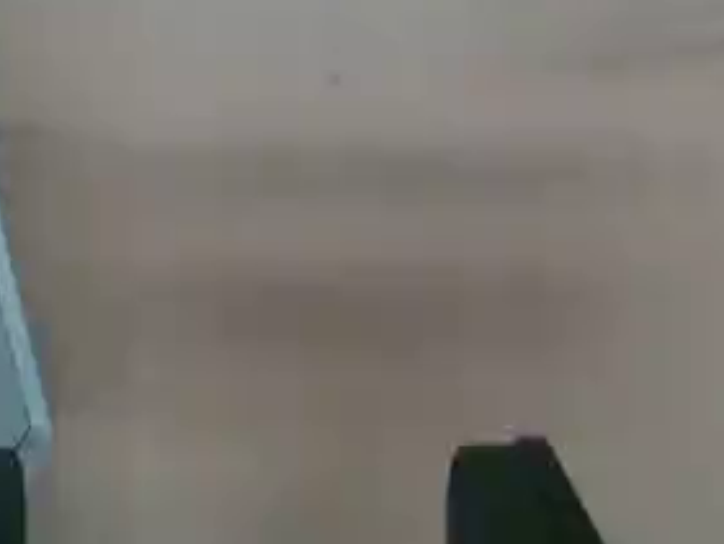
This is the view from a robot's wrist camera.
What's the depth of the point at column 707, row 315 in this frame in millimetres? Number only. 636
Please report the distance between the lens and the point at column 52, row 179. [millimetres] Number only. 597
Find the depth of the point at column 78, row 19. [millimetres] Number only. 567
Where along the depth axis is the point at column 166, row 339, counting from the camera in millimetres? Number only. 630
Estimate the distance between the camera and the point at column 532, row 189. [millimetres] Number only. 608
Tell me the distance between the point at column 707, row 315 and the point at column 52, row 179. [millimetres] Number only. 411
